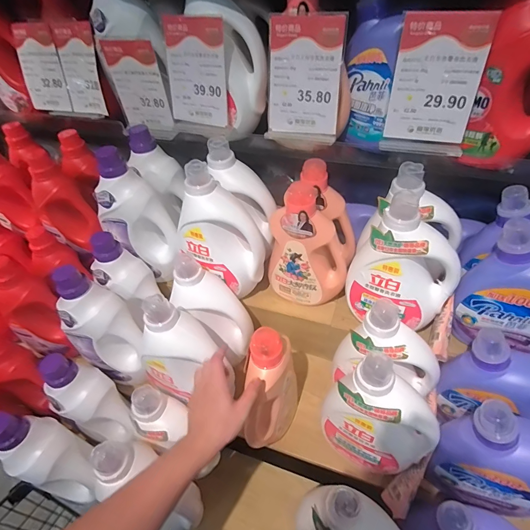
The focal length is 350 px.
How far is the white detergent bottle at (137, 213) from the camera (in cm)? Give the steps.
Endpoints: (99, 147), (170, 280)
Actual size ≈ 36.0 cm
Size in the image = √((170 - 99)² + (280 - 147)²) = 151 px
Distance from the camera = focal length · actual size / size in the image = 350 · 36.0 / 151 = 83.4 cm
